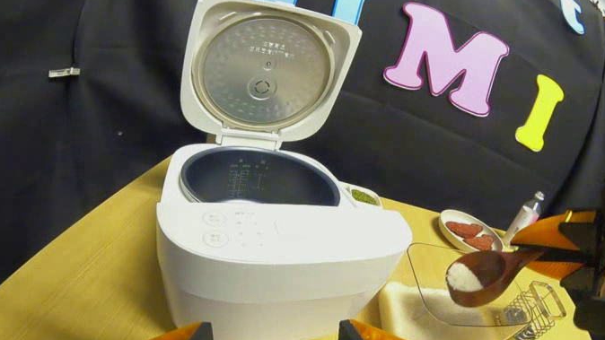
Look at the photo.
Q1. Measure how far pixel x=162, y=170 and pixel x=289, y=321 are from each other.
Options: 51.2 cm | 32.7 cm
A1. 51.2 cm

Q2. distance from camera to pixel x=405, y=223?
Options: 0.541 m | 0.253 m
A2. 0.253 m

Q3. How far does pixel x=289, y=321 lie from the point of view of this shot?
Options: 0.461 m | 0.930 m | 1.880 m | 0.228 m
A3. 0.228 m

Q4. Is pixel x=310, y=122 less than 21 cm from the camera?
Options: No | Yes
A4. No

